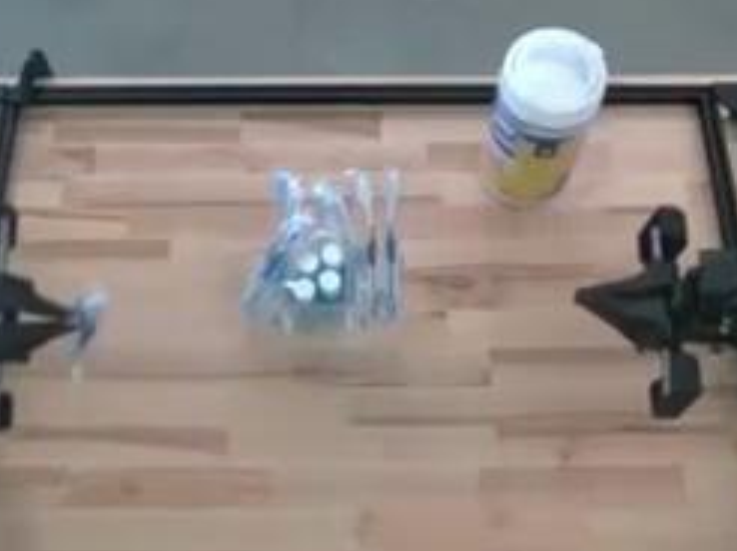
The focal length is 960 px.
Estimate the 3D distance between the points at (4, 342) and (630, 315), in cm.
52.7
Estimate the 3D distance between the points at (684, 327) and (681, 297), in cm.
3.8
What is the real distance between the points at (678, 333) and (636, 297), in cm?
5.1
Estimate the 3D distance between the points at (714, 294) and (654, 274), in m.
0.07
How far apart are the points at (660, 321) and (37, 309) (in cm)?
52.3
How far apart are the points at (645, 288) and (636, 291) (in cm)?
0.8
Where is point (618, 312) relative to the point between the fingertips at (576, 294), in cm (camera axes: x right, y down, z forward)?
3.4, 1.5, -1.2
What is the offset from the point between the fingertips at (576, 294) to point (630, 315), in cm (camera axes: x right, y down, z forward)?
4.3, 1.7, -1.7
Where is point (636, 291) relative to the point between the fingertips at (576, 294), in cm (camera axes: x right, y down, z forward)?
5.2, -0.3, -0.4
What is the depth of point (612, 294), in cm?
85.4
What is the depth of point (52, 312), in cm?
76.7
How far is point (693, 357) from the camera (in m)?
0.81
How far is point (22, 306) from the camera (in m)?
0.76
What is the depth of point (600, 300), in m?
0.85
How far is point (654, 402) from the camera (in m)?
0.84
